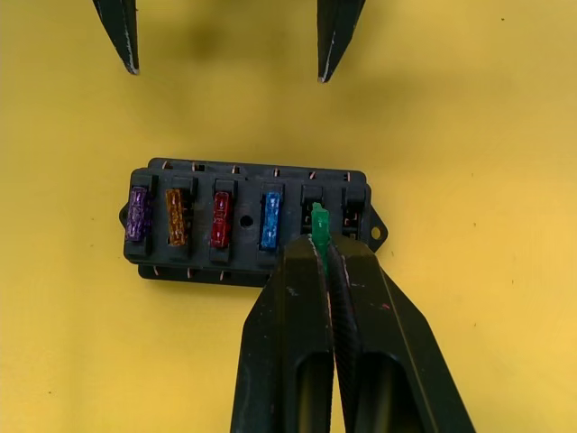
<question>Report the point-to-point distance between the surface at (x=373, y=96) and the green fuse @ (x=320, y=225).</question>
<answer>86 millimetres</answer>
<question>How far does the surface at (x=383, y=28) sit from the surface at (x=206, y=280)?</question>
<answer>135 millimetres</answer>
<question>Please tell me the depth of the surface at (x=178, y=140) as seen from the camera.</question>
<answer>154 millimetres</answer>
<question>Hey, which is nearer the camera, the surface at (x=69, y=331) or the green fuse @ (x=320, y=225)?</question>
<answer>the green fuse @ (x=320, y=225)</answer>
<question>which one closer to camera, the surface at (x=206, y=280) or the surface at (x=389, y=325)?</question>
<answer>the surface at (x=389, y=325)</answer>
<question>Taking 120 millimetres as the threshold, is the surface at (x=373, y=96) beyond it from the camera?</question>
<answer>yes</answer>
